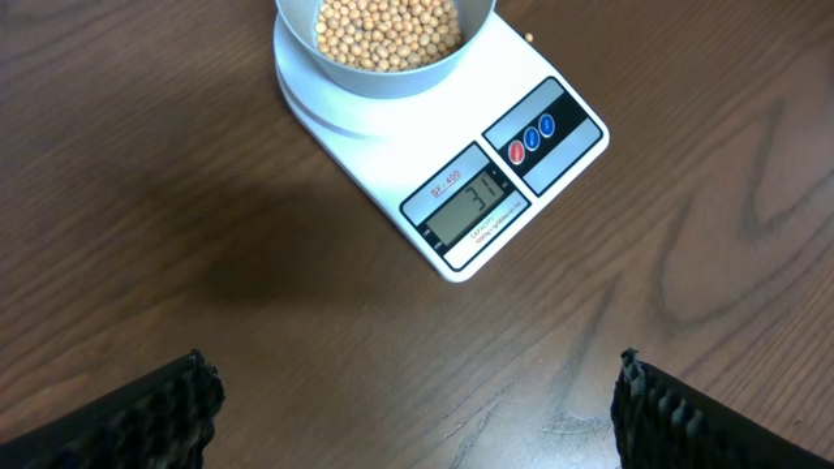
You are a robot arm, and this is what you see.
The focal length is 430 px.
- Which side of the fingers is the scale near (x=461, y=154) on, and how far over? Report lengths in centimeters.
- I'd say 2.7 cm right.
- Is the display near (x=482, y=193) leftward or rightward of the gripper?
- It's right for the display near (x=482, y=193).
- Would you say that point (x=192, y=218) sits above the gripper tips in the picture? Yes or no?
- Yes.
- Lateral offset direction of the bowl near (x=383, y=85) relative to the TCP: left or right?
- Looks like left.
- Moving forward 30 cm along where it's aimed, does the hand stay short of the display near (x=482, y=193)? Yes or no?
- no
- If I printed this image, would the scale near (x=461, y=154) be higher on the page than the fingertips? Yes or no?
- Yes.
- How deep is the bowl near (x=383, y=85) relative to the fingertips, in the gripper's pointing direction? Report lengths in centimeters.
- Close to 17.3 cm.
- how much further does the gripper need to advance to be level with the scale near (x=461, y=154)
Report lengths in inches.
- 7.7 in forward.
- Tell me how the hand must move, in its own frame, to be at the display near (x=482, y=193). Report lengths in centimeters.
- Go 4.0 cm right, 2.3 cm down and 18.2 cm forward.
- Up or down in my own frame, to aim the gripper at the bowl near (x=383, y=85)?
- To aim directly at the bowl near (x=383, y=85), the end effector must shift, in its own frame, up.
